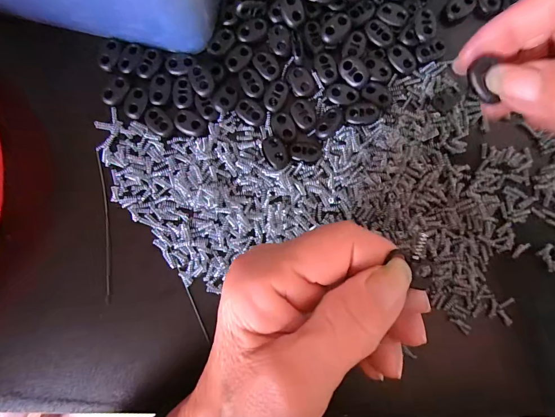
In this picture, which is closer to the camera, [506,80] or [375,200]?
[506,80]

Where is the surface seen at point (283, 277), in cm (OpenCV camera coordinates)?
(0.2, 2.5, 12.4)

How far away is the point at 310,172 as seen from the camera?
225mm

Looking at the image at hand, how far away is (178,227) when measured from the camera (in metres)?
0.227

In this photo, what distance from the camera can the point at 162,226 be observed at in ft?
0.749

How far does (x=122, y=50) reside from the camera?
23.4cm

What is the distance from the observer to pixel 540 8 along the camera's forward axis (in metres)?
0.135

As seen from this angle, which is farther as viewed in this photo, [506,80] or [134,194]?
[134,194]

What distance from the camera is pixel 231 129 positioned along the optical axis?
231 mm

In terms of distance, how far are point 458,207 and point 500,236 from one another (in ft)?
0.106

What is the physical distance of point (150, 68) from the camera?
233 millimetres

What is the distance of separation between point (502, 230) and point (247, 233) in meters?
0.164

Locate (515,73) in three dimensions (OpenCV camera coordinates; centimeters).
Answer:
(9.9, -5.6, 14.4)

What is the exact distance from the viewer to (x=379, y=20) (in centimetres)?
23.1

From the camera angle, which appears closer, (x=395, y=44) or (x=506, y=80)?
(x=506, y=80)

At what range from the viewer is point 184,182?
0.748 feet

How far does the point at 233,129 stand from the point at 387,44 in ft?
0.384

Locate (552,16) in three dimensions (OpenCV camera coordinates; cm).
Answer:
(10.6, -7.4, 13.4)

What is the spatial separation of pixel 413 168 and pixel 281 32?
0.126m

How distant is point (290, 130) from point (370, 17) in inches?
3.69
